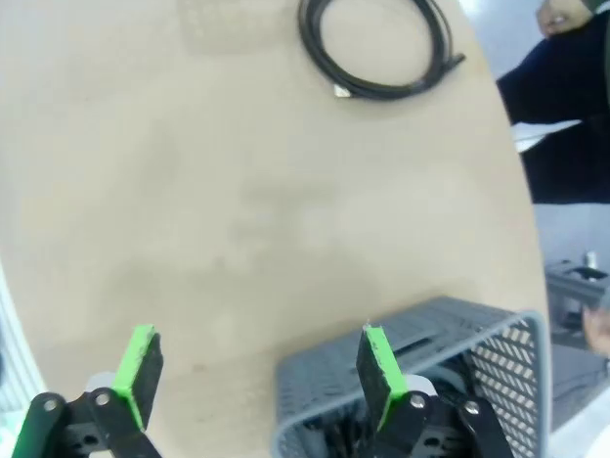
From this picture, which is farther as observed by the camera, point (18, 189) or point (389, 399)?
point (18, 189)

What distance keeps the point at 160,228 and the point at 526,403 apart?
0.376 meters

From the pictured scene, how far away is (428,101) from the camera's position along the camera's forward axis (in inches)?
13.48

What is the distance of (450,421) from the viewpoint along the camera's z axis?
0.084 metres

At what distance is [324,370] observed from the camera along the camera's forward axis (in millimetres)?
265

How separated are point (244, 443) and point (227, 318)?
0.140m

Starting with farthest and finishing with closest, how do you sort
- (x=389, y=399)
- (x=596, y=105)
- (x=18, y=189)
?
1. (x=596, y=105)
2. (x=18, y=189)
3. (x=389, y=399)

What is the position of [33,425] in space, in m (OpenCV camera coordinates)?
(-0.074, 0.052, 0.065)

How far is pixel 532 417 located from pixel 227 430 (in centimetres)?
29.9

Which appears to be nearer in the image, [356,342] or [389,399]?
[389,399]

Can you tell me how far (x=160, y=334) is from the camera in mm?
309

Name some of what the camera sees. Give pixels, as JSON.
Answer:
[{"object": "cable", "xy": [381, 89]}]

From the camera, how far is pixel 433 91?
0.343 meters

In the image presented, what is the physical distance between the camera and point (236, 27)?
314 mm

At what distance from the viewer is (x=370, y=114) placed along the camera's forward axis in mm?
334

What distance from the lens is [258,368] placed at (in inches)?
12.67

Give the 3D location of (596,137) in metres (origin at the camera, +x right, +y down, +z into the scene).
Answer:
(0.520, -0.167, 0.467)

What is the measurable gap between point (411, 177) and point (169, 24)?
0.291 metres
